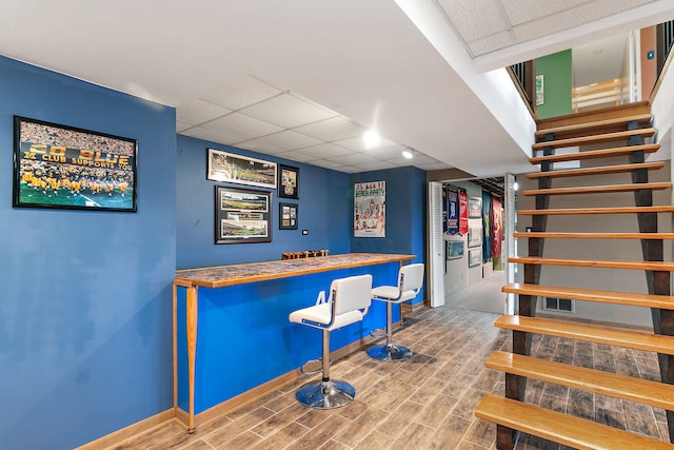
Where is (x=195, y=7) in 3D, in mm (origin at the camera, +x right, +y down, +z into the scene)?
(-625, -957, 1412)

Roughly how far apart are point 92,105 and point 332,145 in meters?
2.66

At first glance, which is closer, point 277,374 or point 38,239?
point 38,239

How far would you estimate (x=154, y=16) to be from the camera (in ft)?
4.83

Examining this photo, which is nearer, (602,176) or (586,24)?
(586,24)

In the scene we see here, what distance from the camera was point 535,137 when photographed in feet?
13.9

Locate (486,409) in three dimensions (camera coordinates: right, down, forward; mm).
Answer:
(1003, 1241, 2154)

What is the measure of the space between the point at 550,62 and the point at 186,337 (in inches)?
284

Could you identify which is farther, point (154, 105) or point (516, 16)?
point (154, 105)

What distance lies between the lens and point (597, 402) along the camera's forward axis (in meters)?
2.75

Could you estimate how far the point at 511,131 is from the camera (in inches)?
128

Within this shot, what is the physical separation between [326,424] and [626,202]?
16.4 feet

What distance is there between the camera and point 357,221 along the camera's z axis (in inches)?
245

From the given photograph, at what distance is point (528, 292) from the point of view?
2451 mm

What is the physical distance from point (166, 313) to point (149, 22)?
6.49 ft

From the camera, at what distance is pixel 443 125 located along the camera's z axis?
3020mm

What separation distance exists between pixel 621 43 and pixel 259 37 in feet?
24.3

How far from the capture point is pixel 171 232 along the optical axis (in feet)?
8.36

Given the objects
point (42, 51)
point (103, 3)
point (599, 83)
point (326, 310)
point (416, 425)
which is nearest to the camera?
point (103, 3)

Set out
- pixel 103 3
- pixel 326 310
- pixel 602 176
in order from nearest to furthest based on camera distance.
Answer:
1. pixel 103 3
2. pixel 326 310
3. pixel 602 176

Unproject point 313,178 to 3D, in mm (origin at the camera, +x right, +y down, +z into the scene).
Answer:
(-406, -794, 5484)

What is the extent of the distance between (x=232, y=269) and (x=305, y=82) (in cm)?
197

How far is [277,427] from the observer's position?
238cm
